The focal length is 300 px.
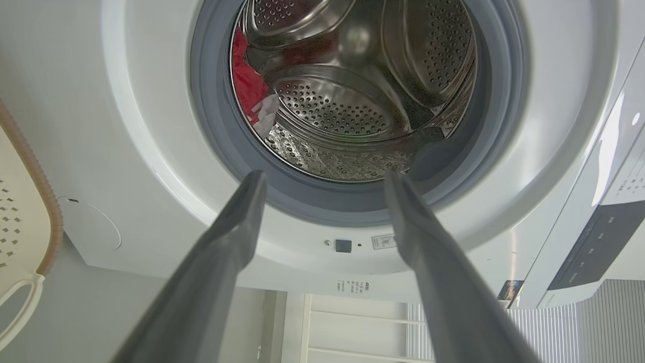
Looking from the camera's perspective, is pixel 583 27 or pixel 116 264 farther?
pixel 116 264

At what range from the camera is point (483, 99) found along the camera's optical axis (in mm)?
293

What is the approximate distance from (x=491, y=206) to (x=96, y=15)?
47.0cm

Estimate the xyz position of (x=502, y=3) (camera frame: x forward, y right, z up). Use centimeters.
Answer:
(24.1, 15.5, 15.4)

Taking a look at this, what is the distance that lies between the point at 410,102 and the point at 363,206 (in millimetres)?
397

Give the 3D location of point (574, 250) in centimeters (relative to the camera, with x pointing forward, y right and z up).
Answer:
(36.8, 31.9, -8.9)

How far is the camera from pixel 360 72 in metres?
0.669

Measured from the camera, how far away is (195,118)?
13.83 inches

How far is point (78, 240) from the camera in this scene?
49.3 cm

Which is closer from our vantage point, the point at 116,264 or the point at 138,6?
the point at 138,6

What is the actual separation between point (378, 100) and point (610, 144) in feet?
1.576

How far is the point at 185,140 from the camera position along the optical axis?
0.370 m

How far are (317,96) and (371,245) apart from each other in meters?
0.425

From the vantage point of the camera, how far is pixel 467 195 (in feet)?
1.170

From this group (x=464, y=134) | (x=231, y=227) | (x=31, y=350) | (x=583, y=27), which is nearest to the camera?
(x=231, y=227)

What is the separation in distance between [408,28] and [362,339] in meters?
2.135

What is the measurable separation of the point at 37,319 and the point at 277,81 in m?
0.619

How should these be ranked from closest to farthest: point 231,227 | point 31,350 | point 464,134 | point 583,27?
1. point 231,227
2. point 583,27
3. point 464,134
4. point 31,350

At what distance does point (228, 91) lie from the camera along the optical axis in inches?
14.84

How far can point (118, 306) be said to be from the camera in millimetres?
651

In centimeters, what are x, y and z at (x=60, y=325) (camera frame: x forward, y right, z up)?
(52.0, -45.0, -24.7)

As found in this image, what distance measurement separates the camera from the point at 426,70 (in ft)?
2.084

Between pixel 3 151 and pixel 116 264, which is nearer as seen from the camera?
pixel 3 151
